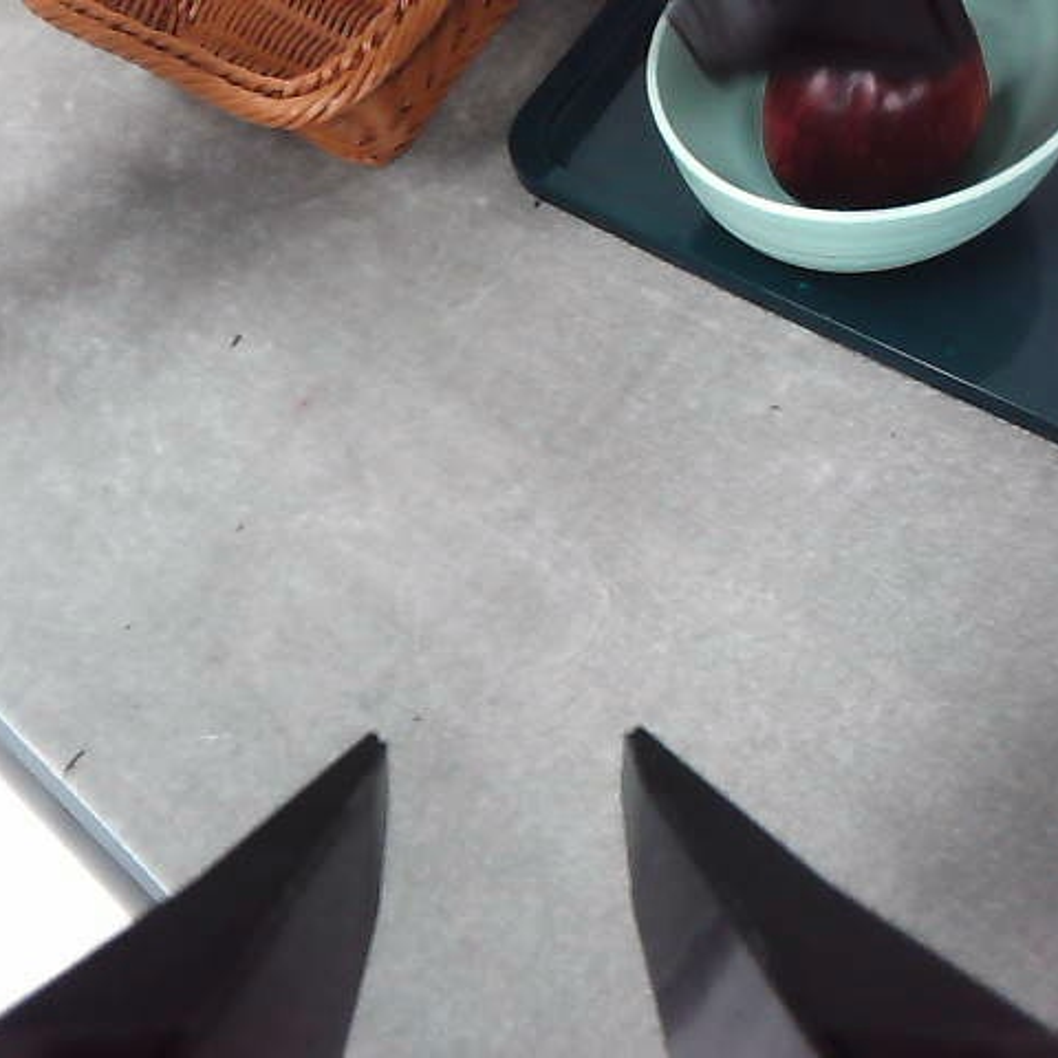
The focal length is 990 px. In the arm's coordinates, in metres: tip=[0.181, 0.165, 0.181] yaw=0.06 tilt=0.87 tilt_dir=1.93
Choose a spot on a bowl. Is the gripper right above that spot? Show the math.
Bowl: pixel (834, 219)
Where the gripper would land: (694, 896)
Offset right in the image ≈ 0.056 m
Offset up in the image ≈ 0.160 m
Image right, in the arm's axes = (cos(yaw), sin(yaw)) = (cos(0.06), sin(0.06)) = (0.998, 0.060)
Image up, in the arm's axes = (-sin(yaw), cos(yaw)) = (-0.060, 0.998)
Move = offset right × image right + offset up × image up = 0.056 × (0.998, 0.060) + 0.160 × (-0.060, 0.998) = (0.046, 0.163) m
Goal = tip + move = (0.181, 0.165) + (0.046, 0.163) = (0.227, 0.328) m
Distance to move = √(0.046² + 0.163²) = 0.169 m
Lined up (within 0.02 m)? 0.169 ≥ 0.02, so no
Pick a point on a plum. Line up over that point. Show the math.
Plum: pixel (873, 122)
Where the gripper would land: (694, 896)
Offset right in the image ≈ 0.070 m
Offset up in the image ≈ 0.191 m
Image right, in the arm's axes = (cos(yaw), sin(yaw)) = (cos(0.06), sin(0.06)) = (0.998, 0.060)
Image up, in the arm's axes = (-sin(yaw), cos(yaw)) = (-0.060, 0.998)
Move = offset right × image right + offset up × image up = 0.070 × (0.998, 0.060) + 0.191 × (-0.060, 0.998) = (0.058, 0.195) m
Goal = tip + move = (0.181, 0.165) + (0.058, 0.195) = (0.239, 0.360) m
Distance to move = √(0.058² + 0.195²) = 0.203 m
Lined up to begin with (within 0.02 m)? 0.203 ≥ 0.02, so no
